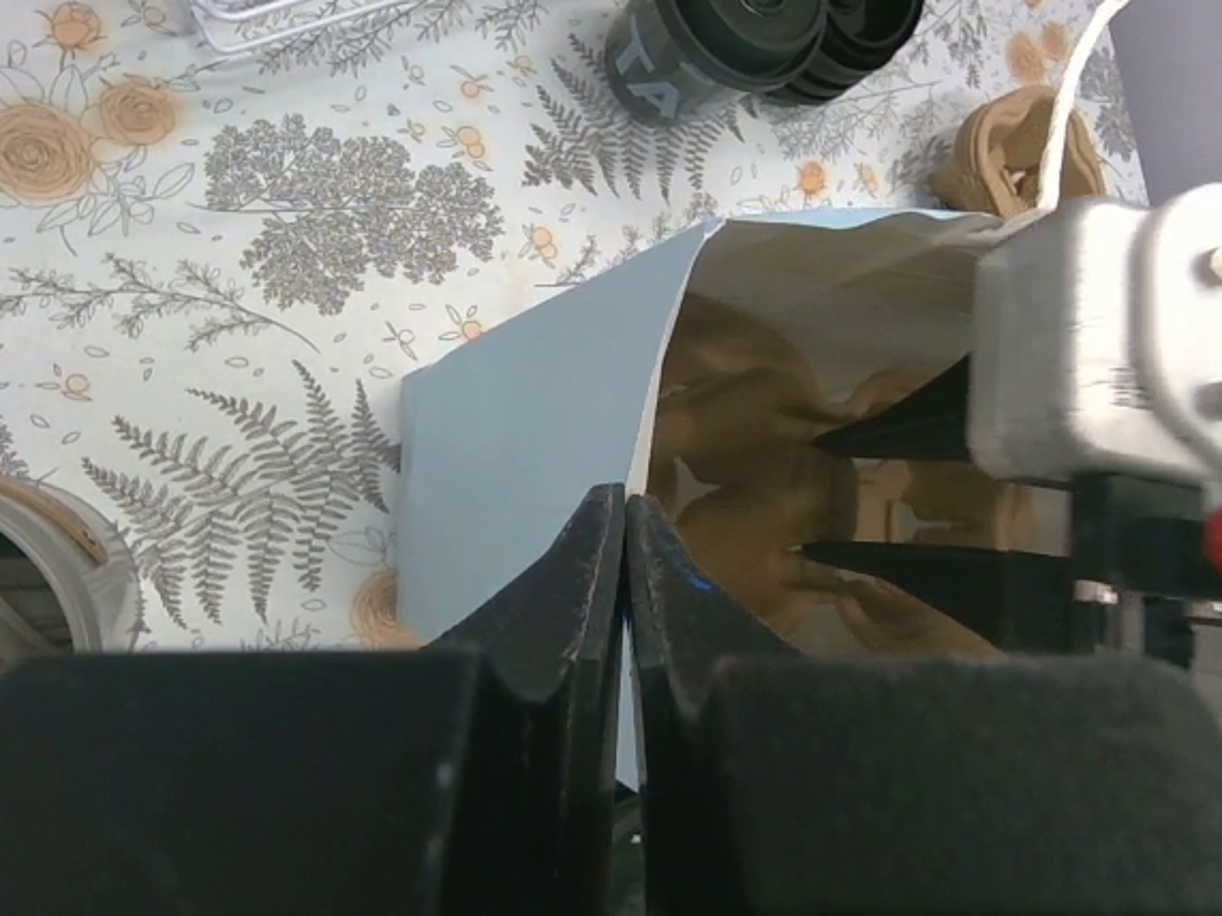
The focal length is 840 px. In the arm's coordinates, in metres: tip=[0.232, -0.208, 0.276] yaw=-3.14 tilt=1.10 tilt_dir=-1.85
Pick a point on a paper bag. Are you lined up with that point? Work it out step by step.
Paper bag: at (531, 414)
Spot straight below the gripper: (352, 523)
Gap right in the picture: about 0.011 m
Gap up in the picture: about 0.027 m
Picture right, in the arm's axes = (cos(yaw), sin(yaw)) = (cos(-3.14), sin(-3.14)) = (-1.000, -0.002)
Picture up, in the arm's axes = (-sin(yaw), cos(yaw)) = (0.002, -1.000)
Move = gap right * picture right + gap up * picture up = 0.011 * (-1.000, -0.002) + 0.027 * (0.002, -1.000) = (-0.011, -0.027) m
Target = tip + move = (0.232, -0.208) + (-0.011, -0.027) = (0.221, -0.235) m
Distance to move = sqrt((-0.011)^2 + (-0.027)^2) = 0.029 m
Lined up (within 0.02 m)? 0.029 >= 0.02, so no
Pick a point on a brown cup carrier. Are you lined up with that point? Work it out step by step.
Brown cup carrier: at (987, 176)
Spot straight below the gripper: (352, 523)
Gap right in the picture: about 0.335 m
Gap up in the picture: about 0.206 m
Picture right, in the arm's axes = (cos(yaw), sin(yaw)) = (cos(-3.14), sin(-3.14)) = (-1.000, -0.002)
Picture up, in the arm's axes = (-sin(yaw), cos(yaw)) = (0.002, -1.000)
Move = gap right * picture right + gap up * picture up = 0.335 * (-1.000, -0.002) + 0.206 * (0.002, -1.000) = (-0.335, -0.207) m
Target = tip + move = (0.232, -0.208) + (-0.335, -0.207) = (-0.103, -0.415) m
Distance to move = sqrt((-0.335)^2 + (-0.207)^2) = 0.394 m
Lined up (within 0.02 m)? 0.394 >= 0.02, so no
